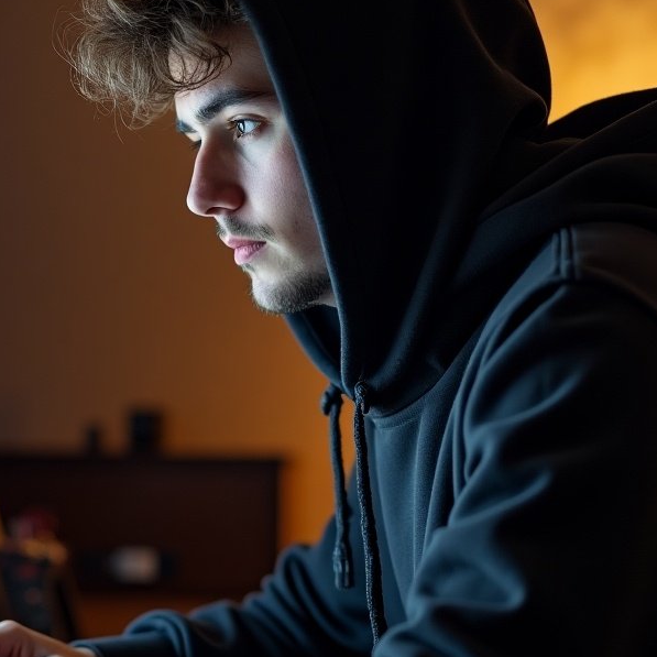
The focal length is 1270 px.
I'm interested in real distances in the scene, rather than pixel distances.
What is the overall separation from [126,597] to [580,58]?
5.15 feet

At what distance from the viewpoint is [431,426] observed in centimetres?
112

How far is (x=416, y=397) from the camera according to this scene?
1151 mm

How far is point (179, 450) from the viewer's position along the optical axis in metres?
2.91

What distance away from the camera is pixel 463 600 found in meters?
0.77

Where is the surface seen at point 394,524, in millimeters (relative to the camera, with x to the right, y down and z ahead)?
(65, 194, 1266)

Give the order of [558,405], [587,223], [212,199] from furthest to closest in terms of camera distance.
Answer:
[212,199]
[587,223]
[558,405]

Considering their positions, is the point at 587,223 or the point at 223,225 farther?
the point at 223,225

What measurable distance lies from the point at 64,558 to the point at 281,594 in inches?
21.3

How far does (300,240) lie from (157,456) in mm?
1597

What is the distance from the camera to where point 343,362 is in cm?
115

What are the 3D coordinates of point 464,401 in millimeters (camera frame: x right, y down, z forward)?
(100, 53, 935)

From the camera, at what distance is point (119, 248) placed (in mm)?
2959

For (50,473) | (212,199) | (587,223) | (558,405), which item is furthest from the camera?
(50,473)

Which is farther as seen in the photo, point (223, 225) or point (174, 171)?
point (174, 171)

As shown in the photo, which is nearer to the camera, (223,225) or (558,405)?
(558,405)

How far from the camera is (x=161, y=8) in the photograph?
128cm

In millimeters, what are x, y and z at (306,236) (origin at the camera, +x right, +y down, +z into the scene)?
(-22, -92, 1262)

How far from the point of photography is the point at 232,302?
9.61 ft

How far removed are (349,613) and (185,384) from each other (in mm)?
1594

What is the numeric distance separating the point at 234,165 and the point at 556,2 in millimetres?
1840

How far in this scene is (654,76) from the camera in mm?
2893

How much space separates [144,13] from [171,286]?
1.67 meters
